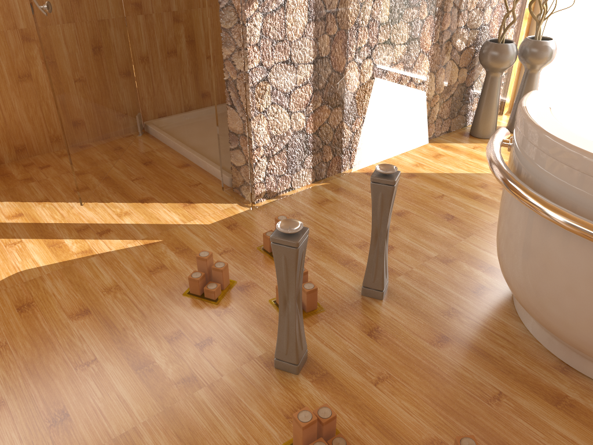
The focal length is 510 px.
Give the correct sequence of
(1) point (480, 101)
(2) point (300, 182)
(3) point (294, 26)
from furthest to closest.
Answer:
1. (1) point (480, 101)
2. (2) point (300, 182)
3. (3) point (294, 26)

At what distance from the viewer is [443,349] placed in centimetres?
157

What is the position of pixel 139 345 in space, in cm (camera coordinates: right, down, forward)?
(-49, 38, 159)

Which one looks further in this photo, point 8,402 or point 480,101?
point 480,101

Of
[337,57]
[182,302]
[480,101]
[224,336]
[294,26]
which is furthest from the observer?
[480,101]

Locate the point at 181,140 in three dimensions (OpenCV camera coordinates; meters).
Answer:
(-0.67, -0.48, 2.99)

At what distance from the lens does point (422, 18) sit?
8.25 feet

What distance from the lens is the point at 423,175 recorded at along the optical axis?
261 centimetres

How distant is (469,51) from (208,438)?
248cm

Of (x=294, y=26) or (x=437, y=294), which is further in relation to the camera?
(x=294, y=26)

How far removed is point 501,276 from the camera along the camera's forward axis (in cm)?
189

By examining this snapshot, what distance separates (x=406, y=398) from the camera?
1.41 metres

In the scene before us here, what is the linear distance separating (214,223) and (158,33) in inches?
56.1

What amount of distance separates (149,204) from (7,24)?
45.6 inches

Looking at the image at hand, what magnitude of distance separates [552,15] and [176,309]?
2.81m

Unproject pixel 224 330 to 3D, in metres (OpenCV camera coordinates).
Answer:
(-0.23, 0.35, 1.65)

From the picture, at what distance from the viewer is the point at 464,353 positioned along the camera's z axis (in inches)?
61.3

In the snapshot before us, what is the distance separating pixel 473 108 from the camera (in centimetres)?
313

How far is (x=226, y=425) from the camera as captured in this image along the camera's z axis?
1340mm

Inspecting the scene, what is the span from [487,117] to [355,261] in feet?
5.02

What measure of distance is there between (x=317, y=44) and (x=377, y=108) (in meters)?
0.55

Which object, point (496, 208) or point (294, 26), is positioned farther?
point (496, 208)

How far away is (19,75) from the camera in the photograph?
2626mm
